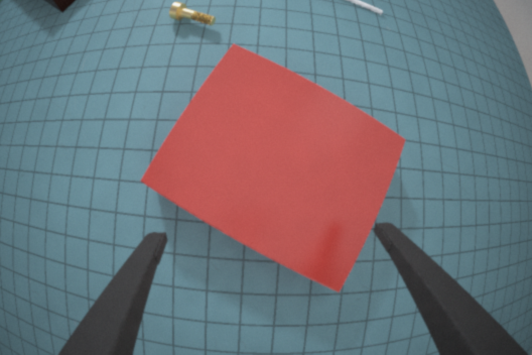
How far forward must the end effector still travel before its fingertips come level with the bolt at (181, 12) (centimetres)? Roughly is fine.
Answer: 13 centimetres.
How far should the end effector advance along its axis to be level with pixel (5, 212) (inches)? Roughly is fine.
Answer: 2 inches.
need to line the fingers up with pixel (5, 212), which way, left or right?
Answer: Left.
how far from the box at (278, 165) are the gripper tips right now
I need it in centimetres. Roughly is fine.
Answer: 4 centimetres.
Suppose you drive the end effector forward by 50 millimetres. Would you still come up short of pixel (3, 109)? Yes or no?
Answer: Yes.
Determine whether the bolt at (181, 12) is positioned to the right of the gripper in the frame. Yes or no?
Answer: No.
